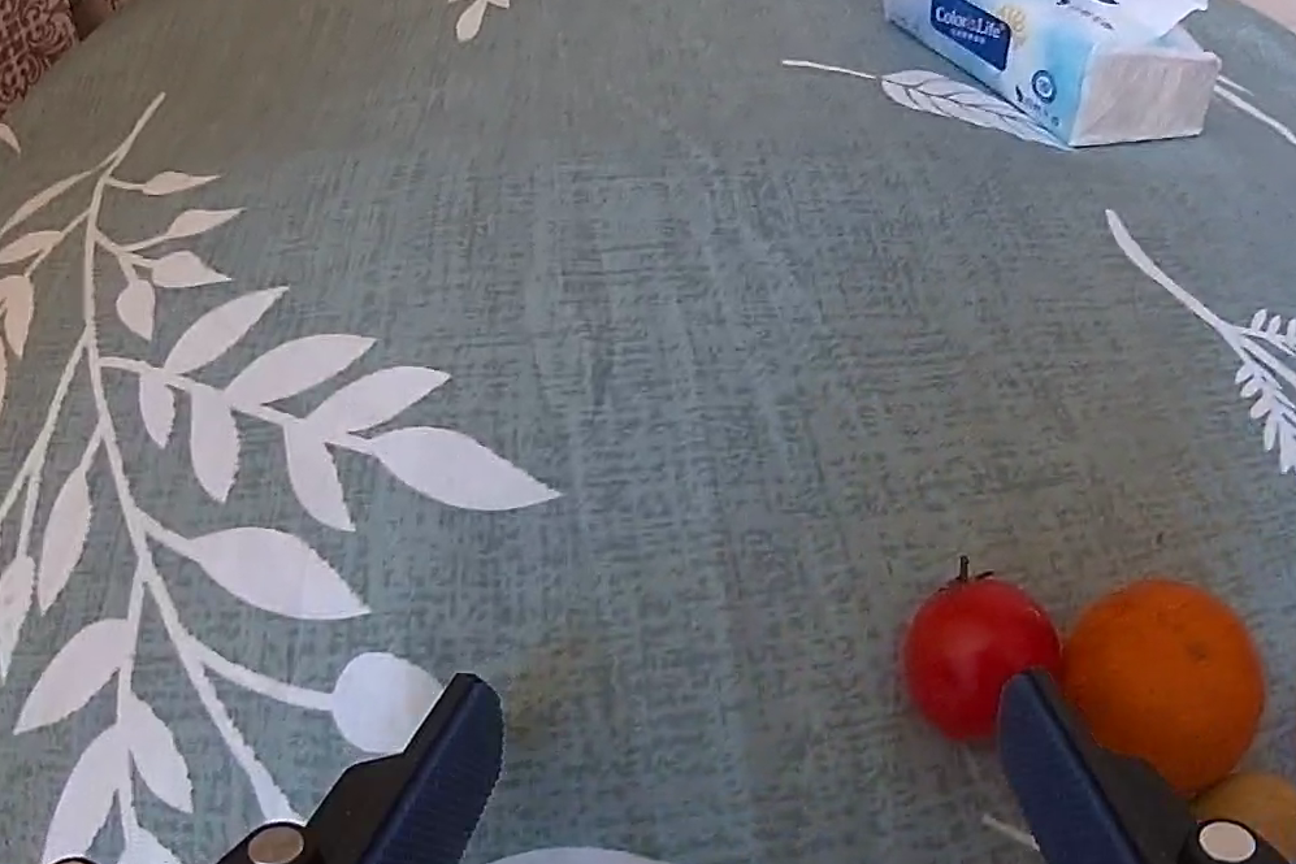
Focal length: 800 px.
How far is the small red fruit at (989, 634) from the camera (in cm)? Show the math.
True size ≈ 2.6 cm
Edges: (918, 707), (1028, 596)
Size in pixels = √((1028 − 918)² + (707 − 596)²) = 156 px
Distance = focal length × true size / size in pixels = 800 × 2.6 / 156 = 13.3 cm
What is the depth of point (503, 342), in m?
0.17
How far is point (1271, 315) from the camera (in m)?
0.21
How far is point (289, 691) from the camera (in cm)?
12.3
